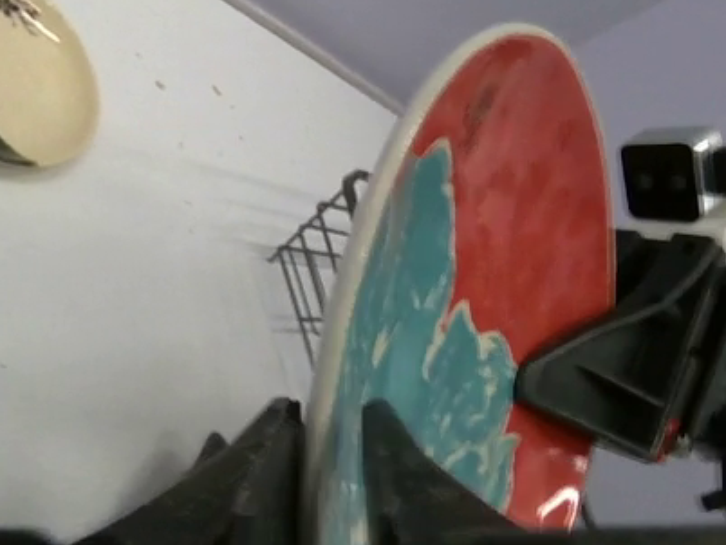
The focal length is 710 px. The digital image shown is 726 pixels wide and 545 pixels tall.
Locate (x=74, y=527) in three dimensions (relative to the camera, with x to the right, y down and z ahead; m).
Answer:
(-0.148, 0.131, 0.351)

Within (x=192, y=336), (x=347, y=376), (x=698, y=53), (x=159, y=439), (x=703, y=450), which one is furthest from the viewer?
(x=698, y=53)

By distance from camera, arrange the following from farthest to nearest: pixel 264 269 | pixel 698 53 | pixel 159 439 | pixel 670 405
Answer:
1. pixel 698 53
2. pixel 264 269
3. pixel 159 439
4. pixel 670 405

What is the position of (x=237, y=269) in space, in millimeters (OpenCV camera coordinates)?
(-96, -1, 545)

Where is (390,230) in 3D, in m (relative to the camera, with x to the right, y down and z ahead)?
(0.007, -0.010, 0.172)

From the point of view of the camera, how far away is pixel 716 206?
344 millimetres

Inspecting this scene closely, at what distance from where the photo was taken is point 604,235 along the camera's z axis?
284 mm

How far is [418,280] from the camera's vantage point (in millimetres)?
201

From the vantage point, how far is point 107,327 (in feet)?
1.38

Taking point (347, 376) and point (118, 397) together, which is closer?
point (347, 376)

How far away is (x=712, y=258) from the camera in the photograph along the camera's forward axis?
308mm

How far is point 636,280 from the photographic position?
319 mm

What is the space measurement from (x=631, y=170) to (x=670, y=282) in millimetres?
80

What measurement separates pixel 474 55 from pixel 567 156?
3.56 inches

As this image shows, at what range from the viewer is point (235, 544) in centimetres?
7.1

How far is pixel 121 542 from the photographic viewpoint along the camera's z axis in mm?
70

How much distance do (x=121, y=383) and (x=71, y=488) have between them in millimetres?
71

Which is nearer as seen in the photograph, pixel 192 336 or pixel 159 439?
pixel 159 439

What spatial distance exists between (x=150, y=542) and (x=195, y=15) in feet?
2.07

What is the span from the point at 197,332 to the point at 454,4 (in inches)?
20.90

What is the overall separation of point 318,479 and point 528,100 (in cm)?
14.6

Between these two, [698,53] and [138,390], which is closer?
[138,390]

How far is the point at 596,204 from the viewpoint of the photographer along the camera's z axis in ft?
0.91
